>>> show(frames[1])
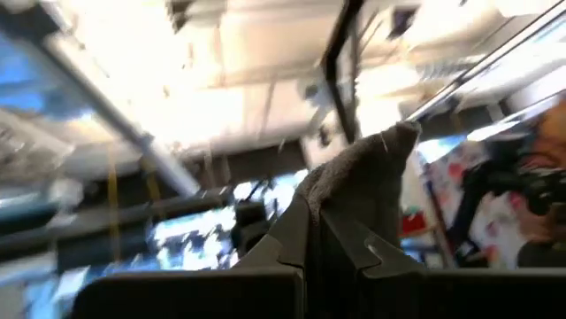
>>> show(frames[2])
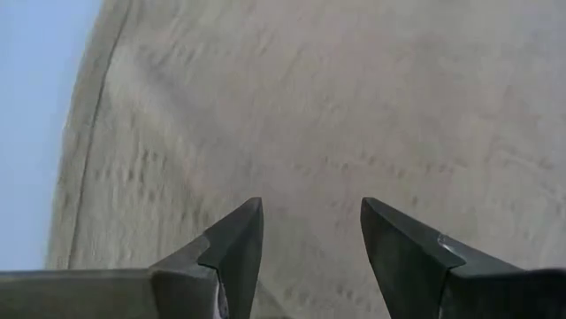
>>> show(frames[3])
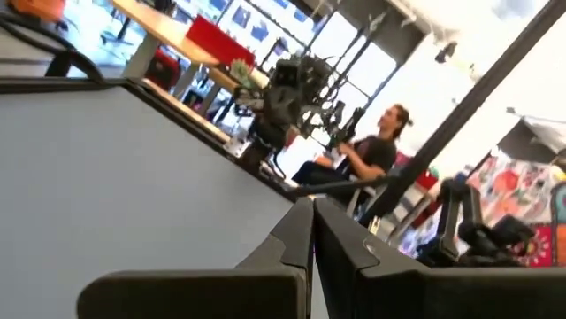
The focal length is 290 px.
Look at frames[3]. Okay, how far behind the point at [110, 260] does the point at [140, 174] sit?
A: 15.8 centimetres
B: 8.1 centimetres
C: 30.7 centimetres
A
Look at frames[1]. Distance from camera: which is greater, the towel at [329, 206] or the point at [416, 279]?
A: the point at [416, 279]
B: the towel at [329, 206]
B
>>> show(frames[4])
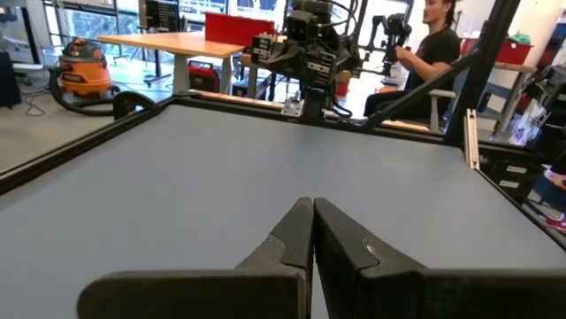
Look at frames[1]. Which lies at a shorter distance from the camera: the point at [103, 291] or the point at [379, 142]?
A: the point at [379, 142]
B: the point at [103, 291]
B
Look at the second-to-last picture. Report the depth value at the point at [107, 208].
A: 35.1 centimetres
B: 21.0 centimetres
A
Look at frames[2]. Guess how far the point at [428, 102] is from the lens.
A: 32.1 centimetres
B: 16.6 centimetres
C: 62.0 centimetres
B
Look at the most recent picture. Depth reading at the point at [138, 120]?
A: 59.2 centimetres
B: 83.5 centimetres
A
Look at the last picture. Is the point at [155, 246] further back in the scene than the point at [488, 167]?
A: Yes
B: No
B
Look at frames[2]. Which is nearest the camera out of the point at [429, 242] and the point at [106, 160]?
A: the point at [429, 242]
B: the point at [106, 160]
A
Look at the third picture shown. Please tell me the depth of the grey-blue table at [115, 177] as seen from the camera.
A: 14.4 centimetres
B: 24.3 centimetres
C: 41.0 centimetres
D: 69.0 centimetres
C
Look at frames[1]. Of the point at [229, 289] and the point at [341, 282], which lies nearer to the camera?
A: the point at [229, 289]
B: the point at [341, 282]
A
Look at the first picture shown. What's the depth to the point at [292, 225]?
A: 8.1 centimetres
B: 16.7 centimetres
A
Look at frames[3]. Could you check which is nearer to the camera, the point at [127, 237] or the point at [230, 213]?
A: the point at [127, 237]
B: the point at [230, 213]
A
